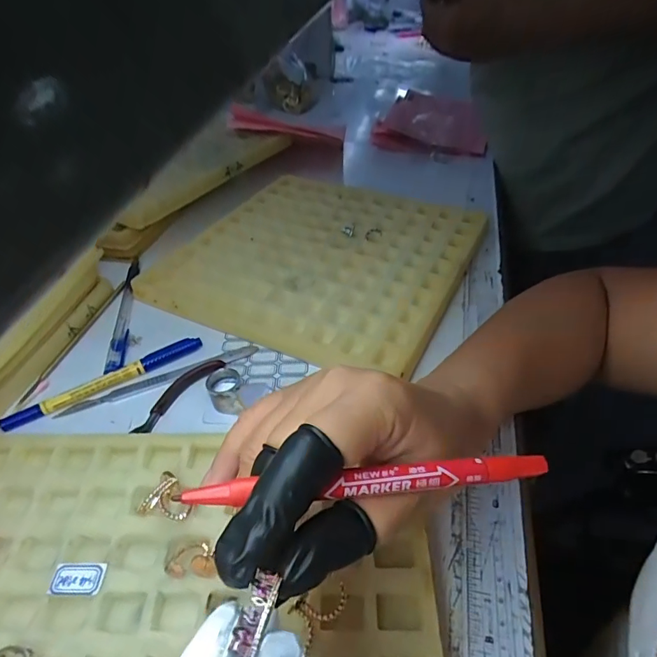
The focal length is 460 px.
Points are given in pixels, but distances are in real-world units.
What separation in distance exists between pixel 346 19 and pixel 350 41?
0.362 feet

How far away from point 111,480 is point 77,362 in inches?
5.32

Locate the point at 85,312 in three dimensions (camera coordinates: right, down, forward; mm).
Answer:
(-209, -13, 392)

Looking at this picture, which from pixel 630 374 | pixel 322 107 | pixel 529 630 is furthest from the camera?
pixel 322 107

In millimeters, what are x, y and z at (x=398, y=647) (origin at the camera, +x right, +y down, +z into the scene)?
(30, 139, 199)

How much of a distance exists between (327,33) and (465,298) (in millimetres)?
710

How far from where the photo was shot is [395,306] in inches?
14.61

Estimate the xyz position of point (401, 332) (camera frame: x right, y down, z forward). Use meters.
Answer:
(0.056, 0.003, 0.350)

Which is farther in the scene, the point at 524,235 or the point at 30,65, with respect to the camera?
the point at 524,235

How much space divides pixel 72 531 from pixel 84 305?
0.21 metres

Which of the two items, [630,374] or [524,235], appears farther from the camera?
[524,235]

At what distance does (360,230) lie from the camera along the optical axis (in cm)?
46.6

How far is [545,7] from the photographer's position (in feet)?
1.28

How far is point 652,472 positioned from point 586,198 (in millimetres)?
326

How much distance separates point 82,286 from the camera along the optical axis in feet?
1.26

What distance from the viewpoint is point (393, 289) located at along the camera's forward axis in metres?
0.39

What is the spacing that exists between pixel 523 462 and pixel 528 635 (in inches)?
4.18

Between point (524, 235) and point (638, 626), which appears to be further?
point (524, 235)

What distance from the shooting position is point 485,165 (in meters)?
0.63

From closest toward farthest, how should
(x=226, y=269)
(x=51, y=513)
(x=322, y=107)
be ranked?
(x=51, y=513) → (x=226, y=269) → (x=322, y=107)

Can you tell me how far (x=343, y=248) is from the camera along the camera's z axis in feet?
1.44

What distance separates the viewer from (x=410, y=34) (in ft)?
4.42

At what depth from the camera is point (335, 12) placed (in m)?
1.32
